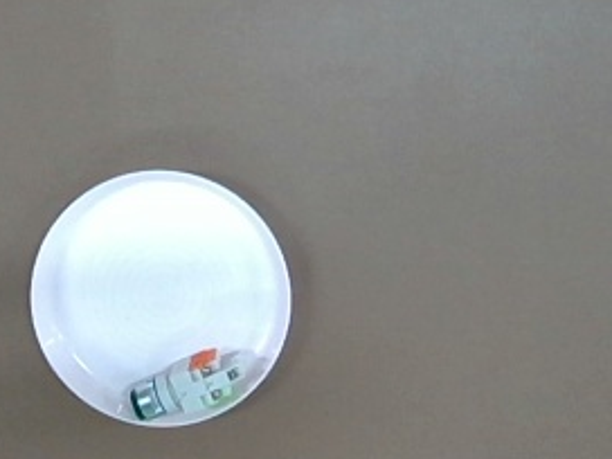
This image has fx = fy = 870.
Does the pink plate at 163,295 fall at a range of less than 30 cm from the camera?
nope
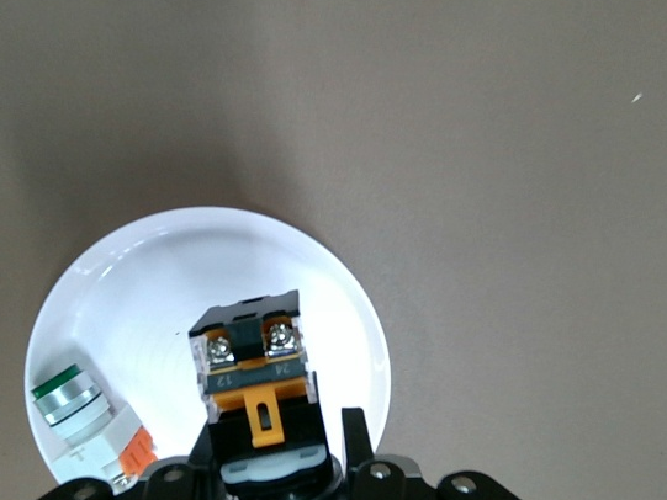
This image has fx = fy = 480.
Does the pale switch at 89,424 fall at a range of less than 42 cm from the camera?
yep
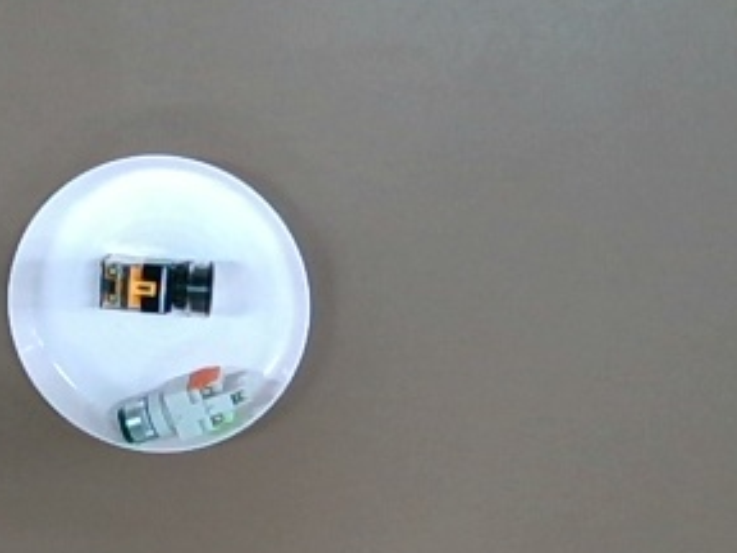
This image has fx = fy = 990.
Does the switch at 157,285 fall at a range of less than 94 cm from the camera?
yep
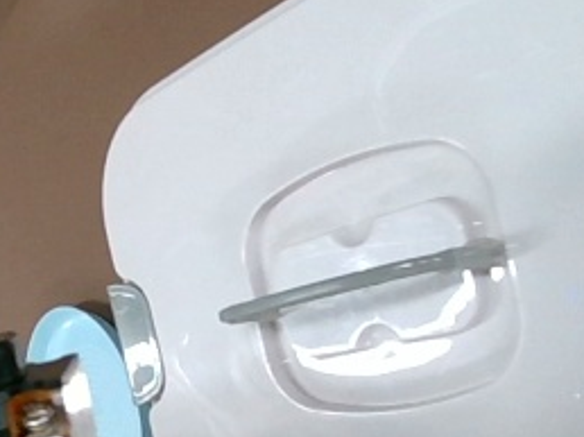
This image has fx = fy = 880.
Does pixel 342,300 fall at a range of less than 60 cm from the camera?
yep
